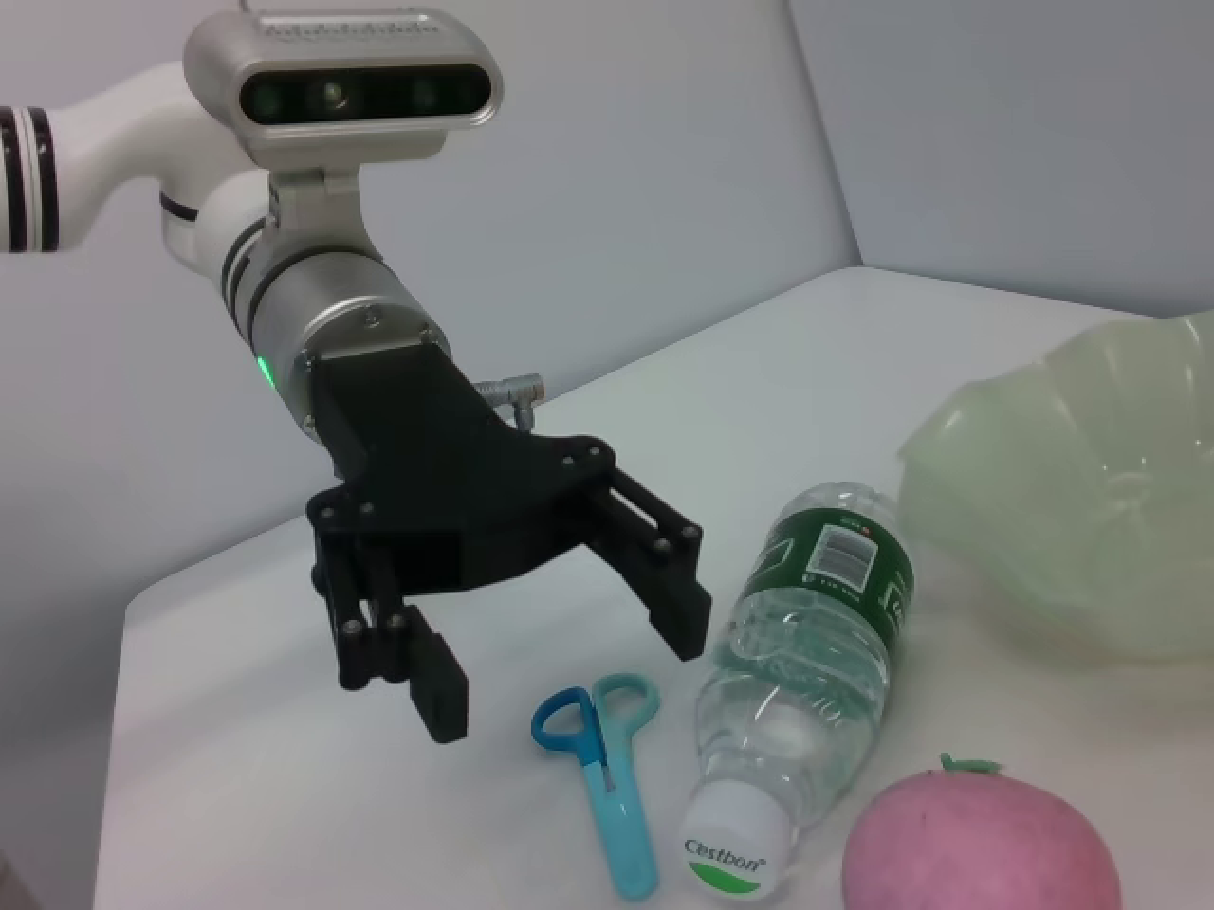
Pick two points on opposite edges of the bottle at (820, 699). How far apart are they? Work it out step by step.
Real size ≈ 5.6 cm
Edge pixels: (714, 666), (879, 718)
Size in the image = √((879 − 714)² + (718 − 666)²) = 173 px
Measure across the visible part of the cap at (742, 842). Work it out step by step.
Real size ≈ 3.1 cm
Edge pixels: (683, 822), (787, 857)
Size in the image = √((787 − 683)² + (857 − 822)²) = 110 px
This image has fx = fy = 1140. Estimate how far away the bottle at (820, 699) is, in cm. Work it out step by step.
Depth = focal length × real size / size in the image = 1140 × 5.6 / 173 = 36.9 cm
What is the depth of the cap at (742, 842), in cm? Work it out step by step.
Depth = focal length × real size / size in the image = 1140 × 3.1 / 110 = 32.1 cm
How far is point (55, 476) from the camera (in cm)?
75.5
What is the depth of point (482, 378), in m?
0.850
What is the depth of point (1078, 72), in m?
0.619
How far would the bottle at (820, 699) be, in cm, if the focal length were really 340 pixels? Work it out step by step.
Depth = focal length × real size / size in the image = 340 × 5.6 / 173 = 11.0 cm
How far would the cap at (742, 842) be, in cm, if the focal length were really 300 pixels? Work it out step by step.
Depth = focal length × real size / size in the image = 300 × 3.1 / 110 = 8.5 cm
